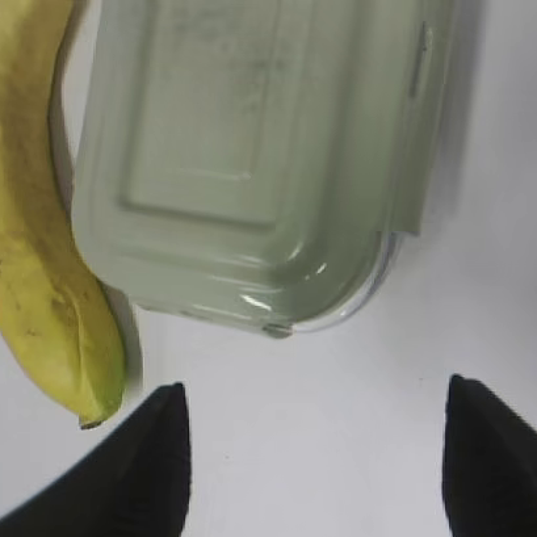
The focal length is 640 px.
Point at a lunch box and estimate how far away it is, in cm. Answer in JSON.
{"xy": [254, 146], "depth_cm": 16.9}
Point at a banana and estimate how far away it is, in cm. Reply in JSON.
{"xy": [9, 212], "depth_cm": 24.5}
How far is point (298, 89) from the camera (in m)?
0.17
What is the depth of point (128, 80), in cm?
19.0
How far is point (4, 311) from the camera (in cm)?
23.9
